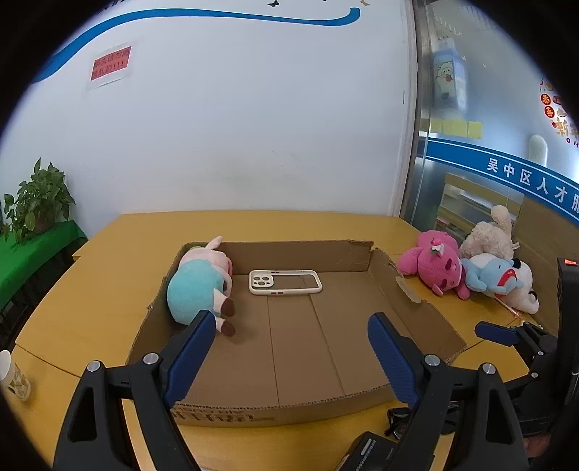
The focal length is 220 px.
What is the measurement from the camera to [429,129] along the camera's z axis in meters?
0.83

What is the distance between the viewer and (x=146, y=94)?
0.60m

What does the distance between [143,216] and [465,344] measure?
111.0cm

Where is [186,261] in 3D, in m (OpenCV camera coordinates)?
(-0.180, 0.018, 0.355)

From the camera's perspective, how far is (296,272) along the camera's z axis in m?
0.51

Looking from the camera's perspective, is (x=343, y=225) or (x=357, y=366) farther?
(x=343, y=225)

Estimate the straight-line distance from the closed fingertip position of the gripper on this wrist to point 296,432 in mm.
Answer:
208

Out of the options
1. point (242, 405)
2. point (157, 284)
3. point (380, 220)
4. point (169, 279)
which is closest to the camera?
point (242, 405)

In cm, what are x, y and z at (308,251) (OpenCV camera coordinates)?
(3.9, 0.2, 50.9)

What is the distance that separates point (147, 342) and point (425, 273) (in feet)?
1.97

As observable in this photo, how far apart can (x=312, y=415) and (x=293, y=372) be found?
0.09 m

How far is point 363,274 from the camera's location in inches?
21.08

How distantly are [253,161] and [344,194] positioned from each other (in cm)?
43.5

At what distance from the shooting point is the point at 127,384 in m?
0.06

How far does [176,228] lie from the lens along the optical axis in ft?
2.36

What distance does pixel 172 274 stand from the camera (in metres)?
0.35

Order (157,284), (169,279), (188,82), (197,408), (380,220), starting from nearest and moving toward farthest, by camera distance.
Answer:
(197,408) → (169,279) → (157,284) → (188,82) → (380,220)

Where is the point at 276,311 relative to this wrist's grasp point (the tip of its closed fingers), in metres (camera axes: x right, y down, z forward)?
(-0.027, 0.078, 0.272)

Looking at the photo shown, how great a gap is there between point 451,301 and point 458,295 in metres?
0.05

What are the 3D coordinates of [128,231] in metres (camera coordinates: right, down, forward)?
(-0.608, -0.072, 0.668)

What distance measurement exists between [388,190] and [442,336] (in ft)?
2.89

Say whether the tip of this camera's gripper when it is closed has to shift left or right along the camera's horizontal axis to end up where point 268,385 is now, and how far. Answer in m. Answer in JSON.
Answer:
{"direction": "left", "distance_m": 0.031}

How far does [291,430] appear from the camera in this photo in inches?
8.36

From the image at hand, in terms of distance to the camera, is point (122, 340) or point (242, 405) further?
point (122, 340)

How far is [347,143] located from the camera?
869mm

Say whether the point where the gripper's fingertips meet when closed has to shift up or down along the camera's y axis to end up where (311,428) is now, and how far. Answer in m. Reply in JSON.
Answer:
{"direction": "down", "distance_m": 0.190}

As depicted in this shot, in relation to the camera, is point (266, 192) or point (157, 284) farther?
point (266, 192)
